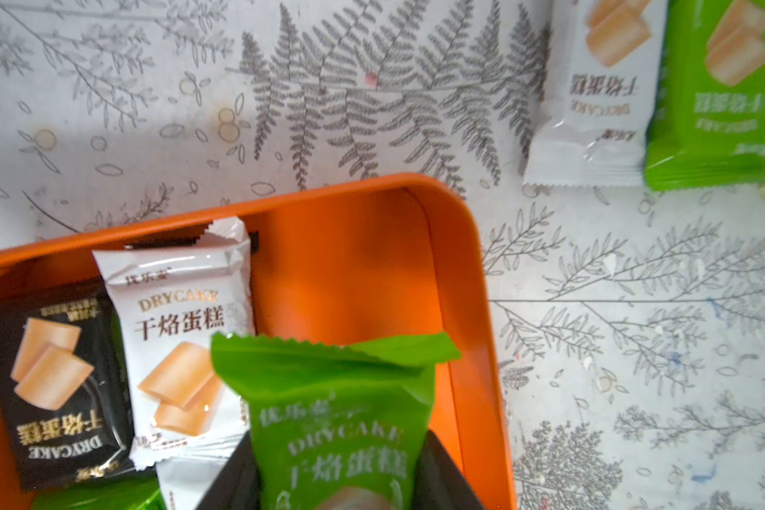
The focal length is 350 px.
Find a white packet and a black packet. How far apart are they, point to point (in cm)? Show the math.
White packet: pixel (178, 291), depth ≈ 12.8 cm
Black packet: pixel (70, 442), depth ≈ 13.2 cm
Gap across the image ≈ 6.9 cm
Depth gap = 13.2 − 12.8 = 0.4 cm
Distance = √(gap across the image² + depth gap²) = √(6.9² + 0.4²) = 6.9 cm
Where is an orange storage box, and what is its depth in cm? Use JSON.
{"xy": [366, 260], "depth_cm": 16.0}
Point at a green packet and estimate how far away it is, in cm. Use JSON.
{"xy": [710, 127], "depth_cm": 14.6}
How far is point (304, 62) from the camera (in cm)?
15.2
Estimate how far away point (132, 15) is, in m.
0.147
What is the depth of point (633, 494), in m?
0.182
